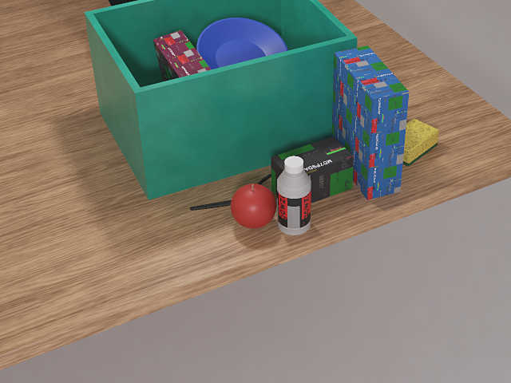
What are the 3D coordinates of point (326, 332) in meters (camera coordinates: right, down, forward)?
(0.170, 0.335, 2.251)

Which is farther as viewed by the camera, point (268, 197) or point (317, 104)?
point (317, 104)

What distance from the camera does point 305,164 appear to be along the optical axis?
159.3 centimetres

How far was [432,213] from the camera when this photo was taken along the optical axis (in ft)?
8.458

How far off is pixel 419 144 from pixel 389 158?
0.130 m

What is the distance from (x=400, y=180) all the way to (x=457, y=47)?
1.755 metres

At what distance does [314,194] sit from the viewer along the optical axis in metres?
1.617

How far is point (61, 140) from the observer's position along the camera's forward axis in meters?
1.793

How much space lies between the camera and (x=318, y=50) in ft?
5.273

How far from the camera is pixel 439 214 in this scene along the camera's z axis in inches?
101.36

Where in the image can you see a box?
(320, 167)

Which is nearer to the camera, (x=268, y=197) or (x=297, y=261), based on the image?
(x=268, y=197)

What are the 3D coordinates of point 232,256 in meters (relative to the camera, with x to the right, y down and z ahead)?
(-0.037, 0.105, 1.528)

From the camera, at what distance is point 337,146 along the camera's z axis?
5.351ft

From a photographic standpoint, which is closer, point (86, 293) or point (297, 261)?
point (86, 293)

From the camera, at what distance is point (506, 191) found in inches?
104.10

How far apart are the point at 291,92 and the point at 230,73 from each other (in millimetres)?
130

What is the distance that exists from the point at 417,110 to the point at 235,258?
0.536 m
